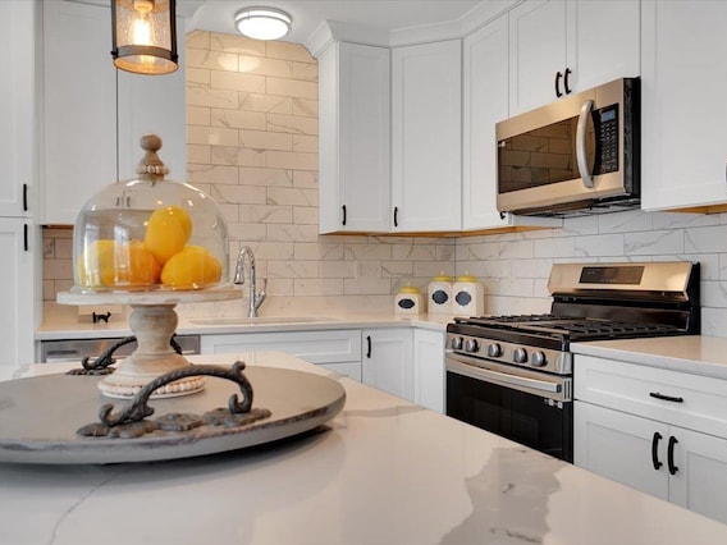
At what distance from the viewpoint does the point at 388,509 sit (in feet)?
2.08

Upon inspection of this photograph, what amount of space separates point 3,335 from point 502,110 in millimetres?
2493

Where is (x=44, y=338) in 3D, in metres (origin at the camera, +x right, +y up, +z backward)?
(-1.36, -0.28, -2.71)

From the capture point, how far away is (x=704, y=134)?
2.11m

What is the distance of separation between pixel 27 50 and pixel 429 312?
2.50m

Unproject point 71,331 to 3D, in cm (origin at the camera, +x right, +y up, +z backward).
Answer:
(-126, -26, -275)

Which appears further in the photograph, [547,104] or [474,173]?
[474,173]

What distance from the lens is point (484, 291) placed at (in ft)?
12.5

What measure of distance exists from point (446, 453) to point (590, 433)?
4.94 ft

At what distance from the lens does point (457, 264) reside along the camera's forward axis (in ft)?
13.5

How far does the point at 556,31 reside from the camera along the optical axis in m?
2.80

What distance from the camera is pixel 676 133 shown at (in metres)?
2.21

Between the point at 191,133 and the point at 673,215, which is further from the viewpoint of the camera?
the point at 191,133

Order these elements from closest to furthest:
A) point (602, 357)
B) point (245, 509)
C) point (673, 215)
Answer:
point (245, 509) → point (602, 357) → point (673, 215)

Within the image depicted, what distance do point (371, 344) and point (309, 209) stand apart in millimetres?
982

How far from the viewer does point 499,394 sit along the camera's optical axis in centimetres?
254

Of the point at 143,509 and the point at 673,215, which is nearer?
the point at 143,509

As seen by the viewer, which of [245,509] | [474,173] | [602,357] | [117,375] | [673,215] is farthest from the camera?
[474,173]

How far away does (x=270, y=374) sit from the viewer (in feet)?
3.89

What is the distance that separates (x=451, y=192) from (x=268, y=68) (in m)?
1.31

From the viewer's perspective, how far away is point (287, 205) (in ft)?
12.3

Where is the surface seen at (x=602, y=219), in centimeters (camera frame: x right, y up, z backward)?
(112, 25, -295)

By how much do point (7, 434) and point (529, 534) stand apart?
0.60 metres
